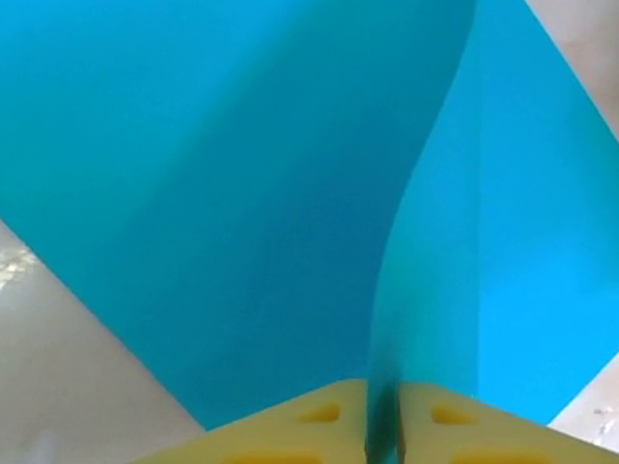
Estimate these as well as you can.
Operator: Identify whichever of the spot at pixel (514, 434) and the spot at pixel (221, 377) lies farther from the camera.
Robot: the spot at pixel (221, 377)
Operator: Quick one: depth of the spot at pixel (81, 461)?
Robot: about 4.6 in
Operator: The spot at pixel (464, 412) and the spot at pixel (67, 237): which of them is farther from the lens?
Robot: the spot at pixel (67, 237)
